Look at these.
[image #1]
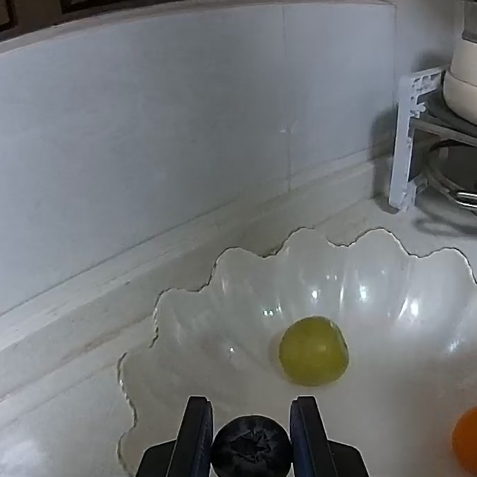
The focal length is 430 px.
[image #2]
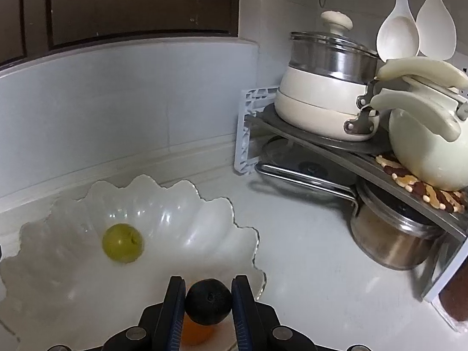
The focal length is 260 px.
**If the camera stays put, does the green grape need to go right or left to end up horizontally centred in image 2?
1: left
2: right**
2

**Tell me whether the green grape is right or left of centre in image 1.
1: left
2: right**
2

